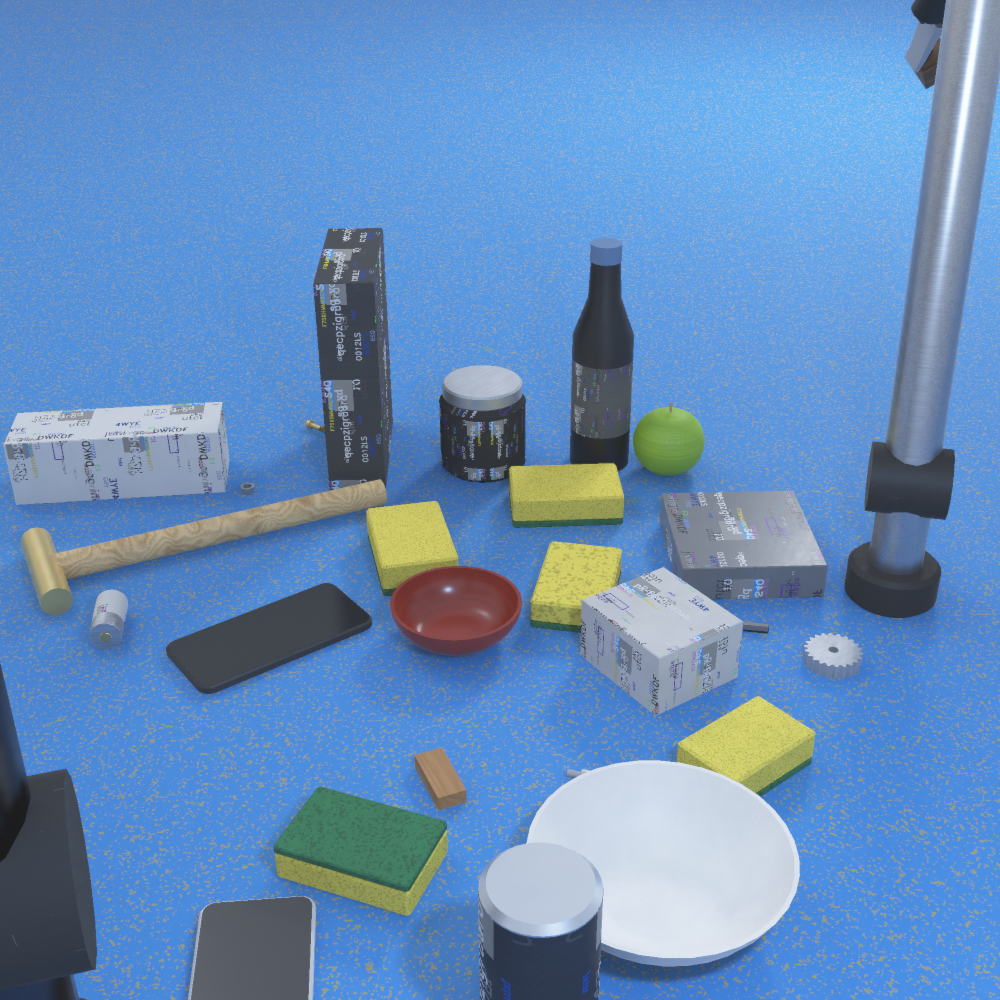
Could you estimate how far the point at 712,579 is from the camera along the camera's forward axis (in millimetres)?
1136

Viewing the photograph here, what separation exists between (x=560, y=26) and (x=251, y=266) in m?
1.823

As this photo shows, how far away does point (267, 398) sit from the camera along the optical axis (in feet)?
4.924

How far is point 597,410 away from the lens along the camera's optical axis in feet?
4.290

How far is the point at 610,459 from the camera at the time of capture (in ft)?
4.383

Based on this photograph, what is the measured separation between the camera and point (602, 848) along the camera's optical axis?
88.0 centimetres

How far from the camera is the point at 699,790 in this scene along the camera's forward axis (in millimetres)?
893

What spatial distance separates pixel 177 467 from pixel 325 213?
2.914ft

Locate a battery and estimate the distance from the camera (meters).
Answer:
[108,619], 1.083 meters

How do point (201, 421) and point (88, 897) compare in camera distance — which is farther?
point (201, 421)

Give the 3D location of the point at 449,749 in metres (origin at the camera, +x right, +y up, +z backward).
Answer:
(-0.037, -0.183, -0.980)

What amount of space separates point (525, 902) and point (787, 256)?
1.384m

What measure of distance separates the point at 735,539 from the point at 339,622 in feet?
1.153

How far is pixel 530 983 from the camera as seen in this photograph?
69.4 centimetres

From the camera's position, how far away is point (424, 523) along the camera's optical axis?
120.0 cm

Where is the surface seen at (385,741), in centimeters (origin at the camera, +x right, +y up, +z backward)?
(-8.5, -17.9, -98.8)

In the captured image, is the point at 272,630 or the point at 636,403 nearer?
the point at 272,630

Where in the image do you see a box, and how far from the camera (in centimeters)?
(354,355), 123.9 centimeters
